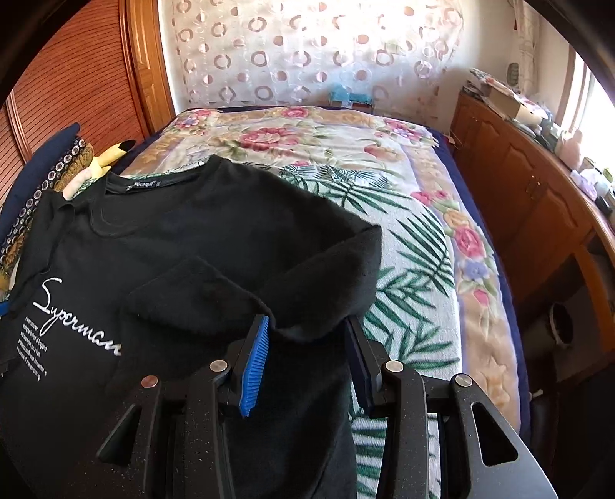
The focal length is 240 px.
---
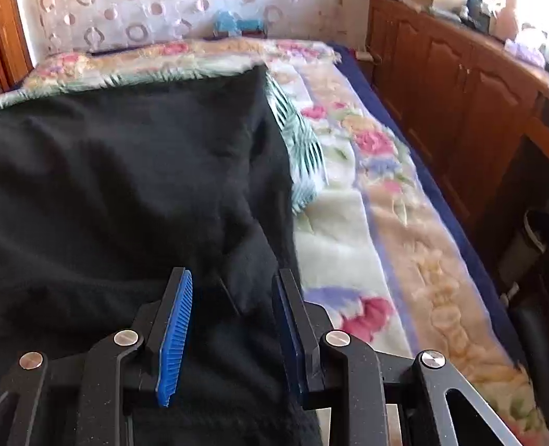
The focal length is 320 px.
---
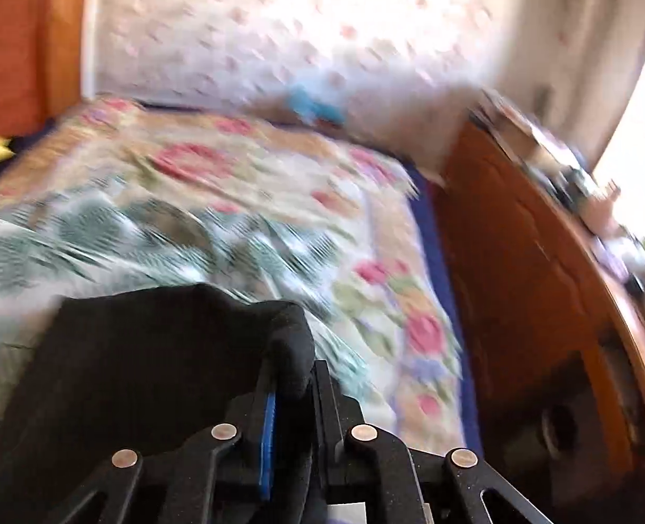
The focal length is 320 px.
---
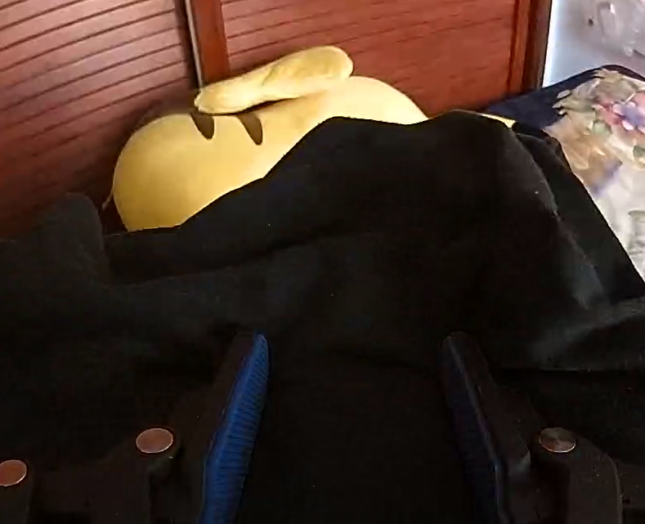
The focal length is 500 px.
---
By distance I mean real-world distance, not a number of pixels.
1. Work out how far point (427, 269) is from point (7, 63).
660 millimeters
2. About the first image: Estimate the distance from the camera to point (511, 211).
873 millimeters
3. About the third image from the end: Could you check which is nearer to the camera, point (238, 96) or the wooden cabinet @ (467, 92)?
point (238, 96)
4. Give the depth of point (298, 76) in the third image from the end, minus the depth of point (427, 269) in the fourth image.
927 millimeters
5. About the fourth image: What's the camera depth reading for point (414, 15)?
844 millimeters
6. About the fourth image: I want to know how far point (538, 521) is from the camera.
64 millimeters
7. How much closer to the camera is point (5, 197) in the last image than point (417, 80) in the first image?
563 millimeters
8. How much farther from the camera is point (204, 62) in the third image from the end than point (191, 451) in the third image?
1088 millimeters
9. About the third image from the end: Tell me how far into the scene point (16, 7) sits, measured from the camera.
1358 millimeters
